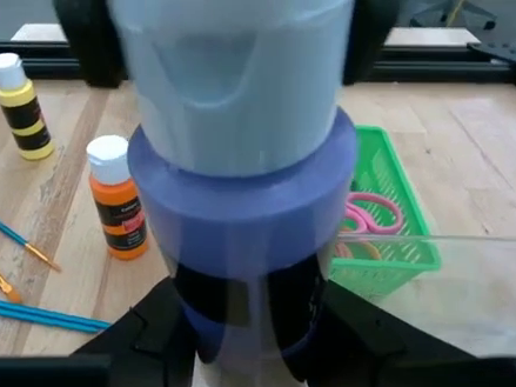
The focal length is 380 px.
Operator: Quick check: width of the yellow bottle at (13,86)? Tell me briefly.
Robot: Just about 3.2 cm.
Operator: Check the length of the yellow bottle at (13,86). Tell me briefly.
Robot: About 10.1 cm.
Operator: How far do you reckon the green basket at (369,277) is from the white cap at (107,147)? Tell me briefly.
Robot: About 19.2 cm, straight-line.
